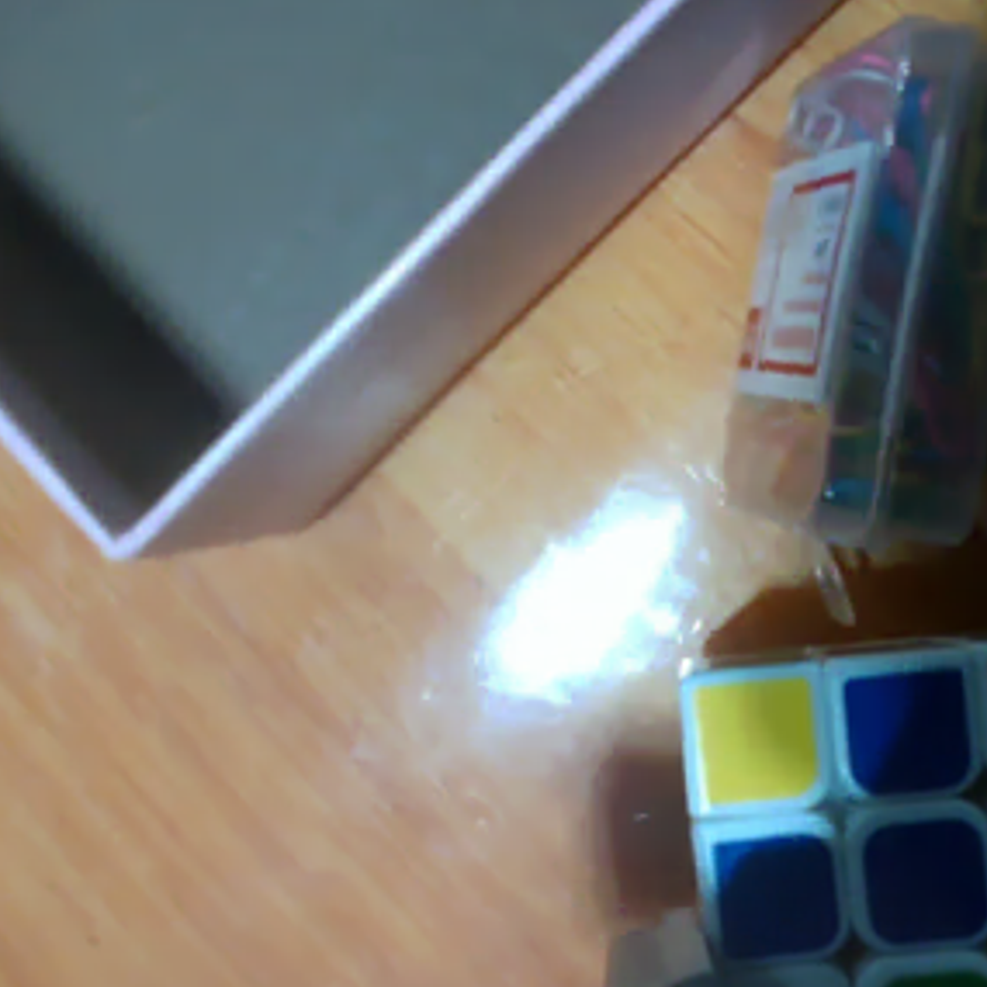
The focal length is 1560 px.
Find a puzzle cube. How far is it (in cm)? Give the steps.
Pixel: (916, 864)
Opposite edges: (914, 806), (928, 947)
Size in the image = √((928 - 914)² + (947 - 806)²) = 142 px
Actual size ≈ 1.5 cm
Distance from the camera = focal length × actual size / size in the image = 1560 × 1.5 / 142 = 16.5 cm
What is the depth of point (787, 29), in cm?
23.9
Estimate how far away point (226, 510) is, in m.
0.22
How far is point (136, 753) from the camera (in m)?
0.27
